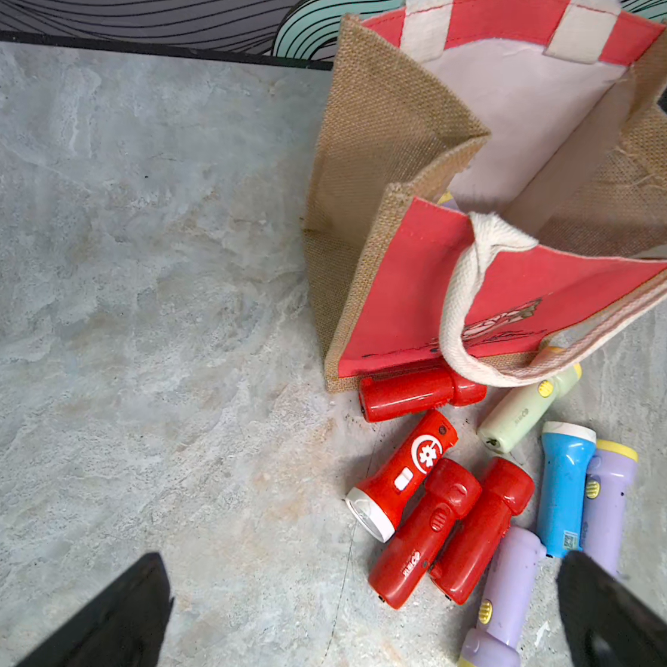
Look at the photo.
Input: In the wrist cam, what up/down offset separates the end effector's pointing axis from the lilac flashlight at x=490, y=657? Tell me briefly.
Output: Estimate: 26.4 cm down.
Input: In the direction the gripper is pointing, how far off is the lilac flashlight at x=490, y=657? Tell me briefly.
Output: 11.2 cm forward.
Input: Does the lilac flashlight at x=490, y=657 appear on the left or right relative to the tool tip? Tell me briefly.
Output: Right.
